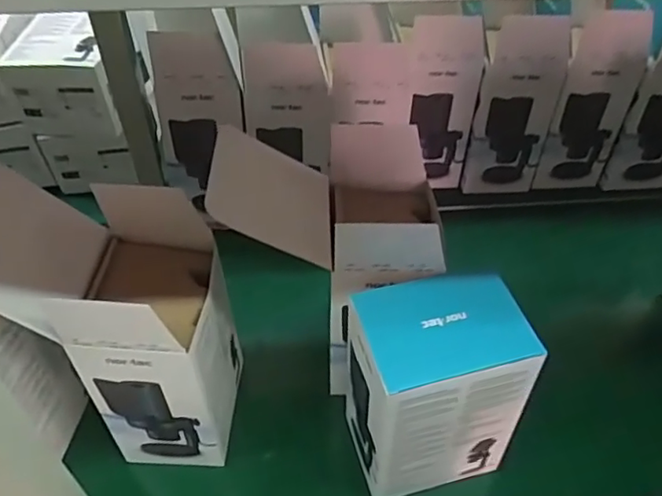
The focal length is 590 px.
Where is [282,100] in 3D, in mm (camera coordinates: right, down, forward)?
(-64, -197, 801)

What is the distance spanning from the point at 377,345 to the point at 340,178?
0.23m

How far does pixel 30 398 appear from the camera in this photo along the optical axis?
60.7 cm

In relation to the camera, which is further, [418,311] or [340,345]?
[340,345]

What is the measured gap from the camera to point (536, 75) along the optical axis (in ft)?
2.83

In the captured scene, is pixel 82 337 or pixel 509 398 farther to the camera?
pixel 509 398

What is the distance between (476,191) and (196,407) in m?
0.61

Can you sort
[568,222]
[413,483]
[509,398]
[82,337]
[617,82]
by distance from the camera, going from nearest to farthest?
[82,337]
[509,398]
[413,483]
[617,82]
[568,222]

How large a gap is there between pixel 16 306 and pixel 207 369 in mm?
180

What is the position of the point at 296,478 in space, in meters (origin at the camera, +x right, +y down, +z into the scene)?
(-0.045, 0.307, 0.775)

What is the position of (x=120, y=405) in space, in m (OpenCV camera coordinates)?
(-0.210, 0.158, 0.588)

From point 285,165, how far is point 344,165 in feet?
0.22

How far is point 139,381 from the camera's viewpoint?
0.55 m

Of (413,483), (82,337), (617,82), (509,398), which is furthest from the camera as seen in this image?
(617,82)

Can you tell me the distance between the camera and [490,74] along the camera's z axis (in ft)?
2.81

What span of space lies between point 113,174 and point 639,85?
2.700 ft

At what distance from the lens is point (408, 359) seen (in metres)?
0.51

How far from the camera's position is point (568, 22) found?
0.81 m

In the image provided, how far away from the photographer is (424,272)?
58.1 centimetres

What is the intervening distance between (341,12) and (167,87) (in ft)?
0.93

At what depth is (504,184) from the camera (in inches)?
38.92

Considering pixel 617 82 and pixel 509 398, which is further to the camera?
pixel 617 82

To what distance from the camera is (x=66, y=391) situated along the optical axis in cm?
66.9
